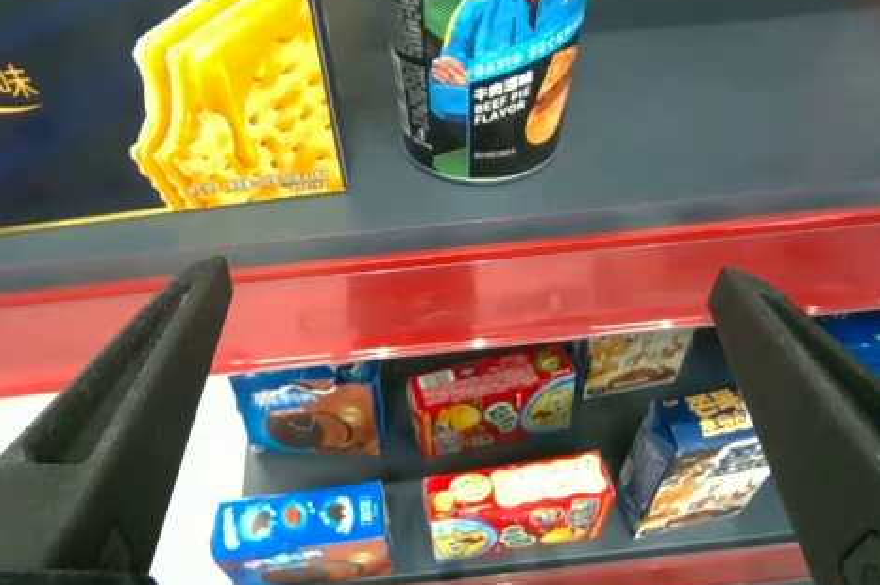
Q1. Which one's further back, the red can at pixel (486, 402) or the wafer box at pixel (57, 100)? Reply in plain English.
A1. Of the two, the red can at pixel (486, 402) and the wafer box at pixel (57, 100), the farther is the red can.

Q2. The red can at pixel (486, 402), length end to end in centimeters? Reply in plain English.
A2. The maximum extent of the red can at pixel (486, 402) is roughly 16.3 cm.

